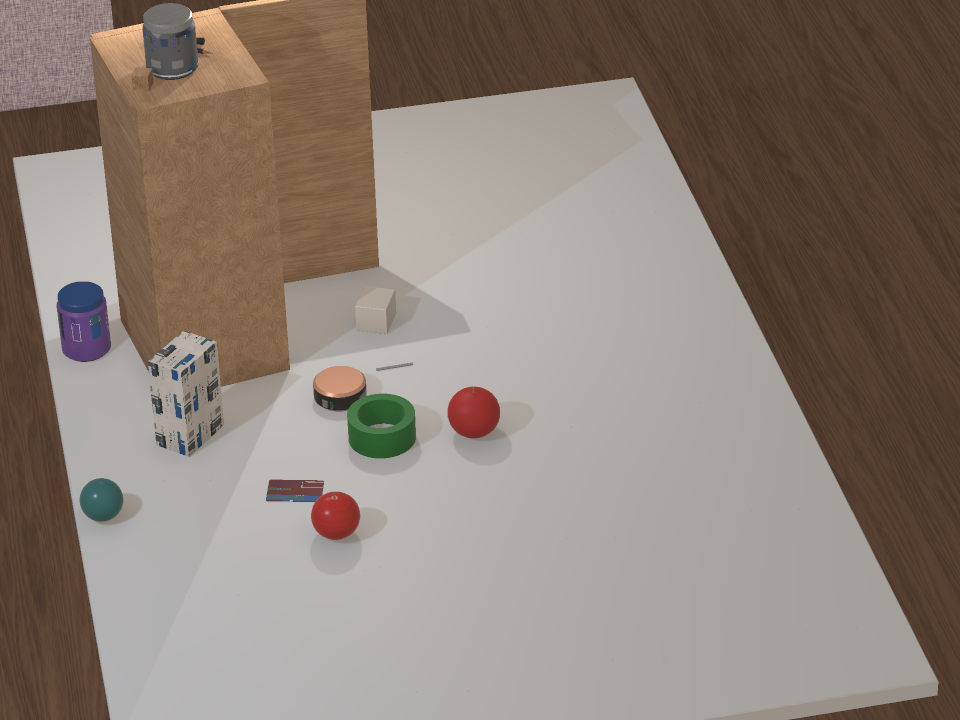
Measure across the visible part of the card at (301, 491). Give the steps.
True size ≈ 8.5 cm
Endpoints: (267, 491), (322, 491)
Size in pixels = 322 − 267 = 55 px
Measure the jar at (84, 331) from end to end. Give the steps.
True size ≈ 13.1 cm
Endpoints: (79, 281), (87, 361)
Size in pixels = √((87 − 79)² + (361 − 281)²) = 80 px
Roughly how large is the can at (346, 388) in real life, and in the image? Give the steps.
True size ≈ 8.3 cm
Endpoints: (313, 388), (365, 388)
Size in pixels = 365 − 313 = 52 px
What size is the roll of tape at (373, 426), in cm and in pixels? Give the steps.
True size ≈ 10.5 cm
Endpoints: (348, 426), (415, 426)
Size in pixels = 415 − 348 = 67 px
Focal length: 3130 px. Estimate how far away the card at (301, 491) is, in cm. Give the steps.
Depth = focal length × true size ÷ size in pixels = 3130 × 8.5 ÷ 55 = 483.7 cm
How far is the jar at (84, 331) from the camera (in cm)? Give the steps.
Depth = focal length × true size ÷ size in pixels = 3130 × 13.1 ÷ 80 = 512.5 cm
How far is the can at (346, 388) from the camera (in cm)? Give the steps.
Depth = focal length × true size ÷ size in pixels = 3130 × 8.3 ÷ 52 = 499.6 cm
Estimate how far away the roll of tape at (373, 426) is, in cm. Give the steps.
Depth = focal length × true size ÷ size in pixels = 3130 × 10.5 ÷ 67 = 490.5 cm
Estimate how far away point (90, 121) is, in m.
7.03
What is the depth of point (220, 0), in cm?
747.4
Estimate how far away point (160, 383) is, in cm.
487.0
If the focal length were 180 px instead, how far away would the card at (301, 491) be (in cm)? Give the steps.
Depth = focal length × true size ÷ size in pixels = 180 × 8.5 ÷ 55 = 27.8 cm
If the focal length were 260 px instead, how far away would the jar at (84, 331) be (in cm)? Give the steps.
Depth = focal length × true size ÷ size in pixels = 260 × 13.1 ÷ 80 = 42.6 cm
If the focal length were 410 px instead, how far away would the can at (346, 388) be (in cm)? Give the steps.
Depth = focal length × true size ÷ size in pixels = 410 × 8.3 ÷ 52 = 65.4 cm
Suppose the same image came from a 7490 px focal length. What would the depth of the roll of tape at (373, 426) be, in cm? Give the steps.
Depth = focal length × true size ÷ size in pixels = 7490 × 10.5 ÷ 67 = 1173.8 cm
